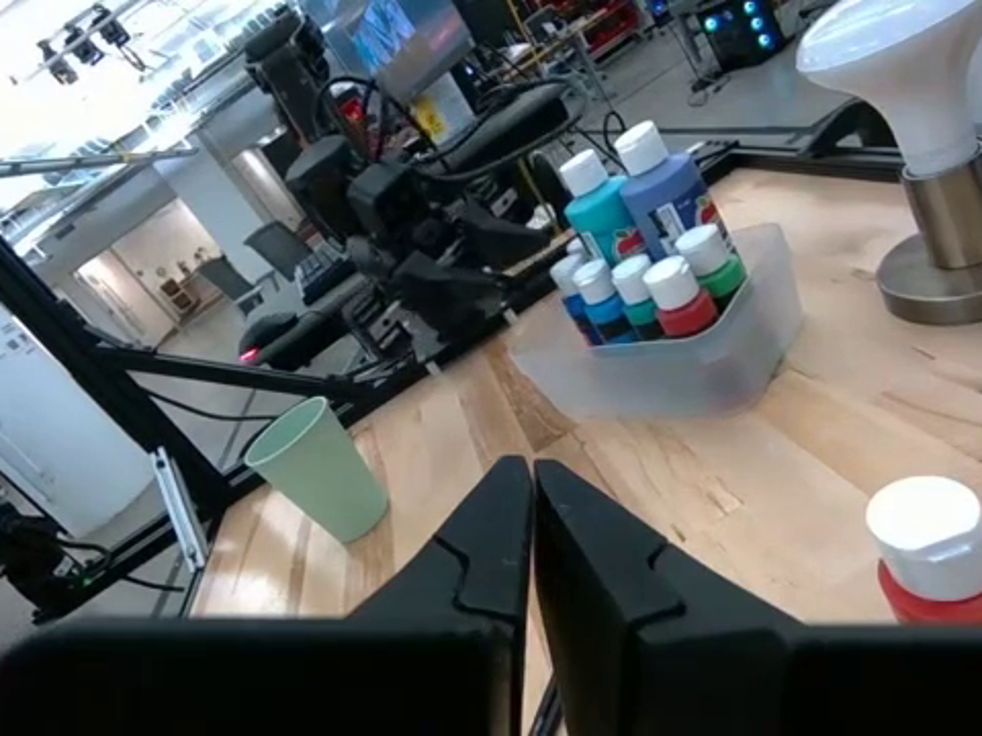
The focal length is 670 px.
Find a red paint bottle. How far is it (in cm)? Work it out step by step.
Pixel: (688, 313)
Edge pixels: (661, 261), (696, 332)
Apparent span = √((696 − 661)² + (332 − 261)²) = 79 px
Actual span ≈ 4.8 cm
Depth = focal length × actual span / apparent span = 670 × 4.8 / 79 = 40.7 cm
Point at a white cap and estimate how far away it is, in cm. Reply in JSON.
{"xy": [925, 518], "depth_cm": 17.5}
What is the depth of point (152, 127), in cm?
446.6
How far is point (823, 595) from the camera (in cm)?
28.5
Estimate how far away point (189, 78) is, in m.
4.50
